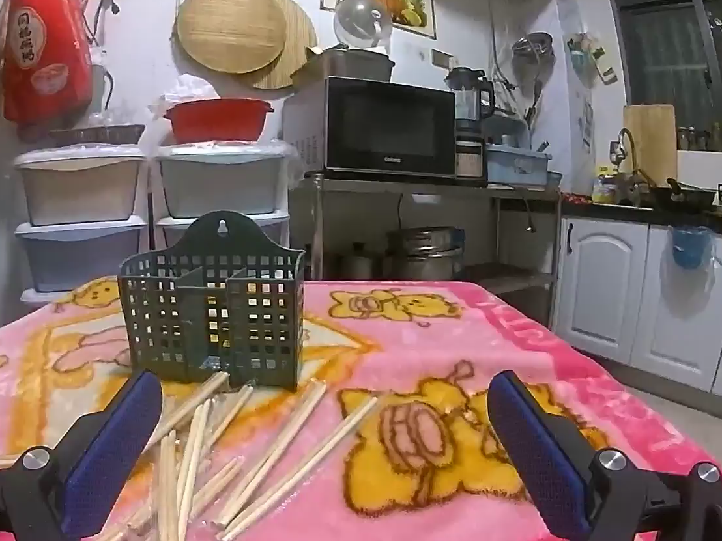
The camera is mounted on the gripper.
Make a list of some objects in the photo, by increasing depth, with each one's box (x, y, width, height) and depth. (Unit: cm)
1. dark green plastic basket: [118, 212, 186, 177], 34.4 cm
2. plastic storage bin: [20, 288, 52, 23], 75.7 cm
3. plastic storage bin: [14, 145, 131, 81], 79.0 cm
4. plastic storage bin: [15, 216, 131, 77], 80.4 cm
5. plastic storage bin: [157, 145, 130, 74], 89.8 cm
6. red plastic basin: [166, 98, 106, 45], 92.6 cm
7. plastic storage bin: [157, 212, 132, 36], 101.6 cm
8. black microwave oven: [282, 77, 173, 102], 102.1 cm
9. plastic storage bin: [485, 145, 66, 41], 139.8 cm

